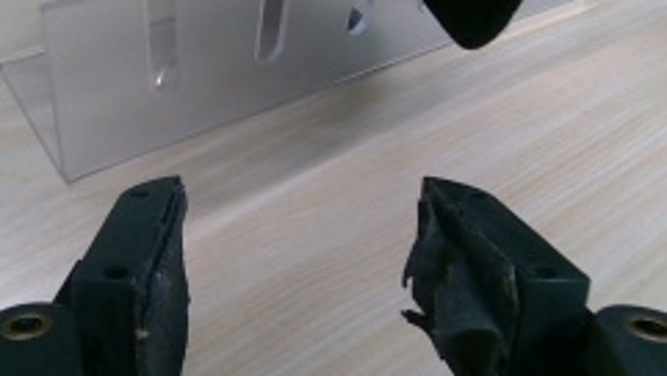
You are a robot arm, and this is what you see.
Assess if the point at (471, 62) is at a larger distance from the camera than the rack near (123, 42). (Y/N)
Y
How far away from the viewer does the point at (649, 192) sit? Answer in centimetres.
26.0 centimetres
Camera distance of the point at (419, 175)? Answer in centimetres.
23.3 centimetres
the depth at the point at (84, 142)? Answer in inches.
7.0 inches
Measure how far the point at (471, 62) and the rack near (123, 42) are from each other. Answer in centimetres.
17.8 centimetres
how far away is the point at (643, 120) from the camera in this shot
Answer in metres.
0.290 metres
